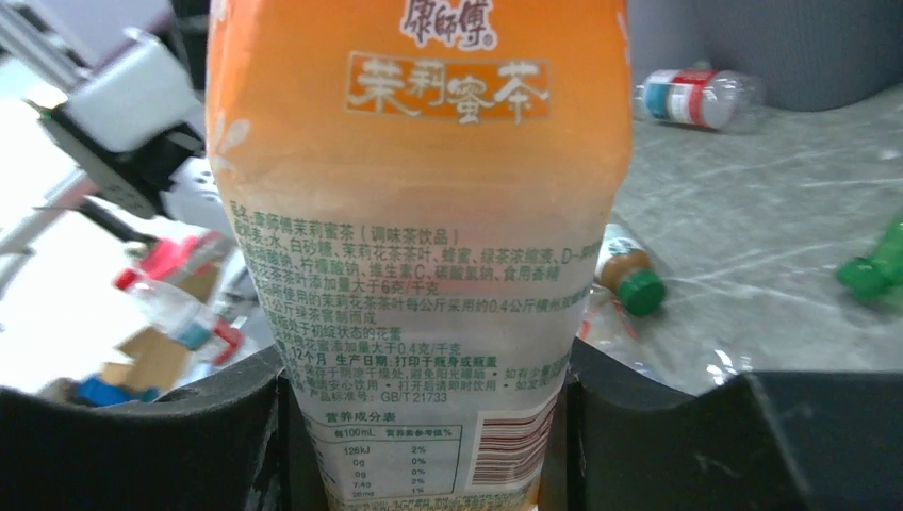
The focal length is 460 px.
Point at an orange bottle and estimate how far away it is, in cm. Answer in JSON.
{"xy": [419, 119], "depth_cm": 5.6}
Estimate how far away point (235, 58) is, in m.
0.06
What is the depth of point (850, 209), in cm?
39.3
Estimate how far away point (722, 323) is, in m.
0.38
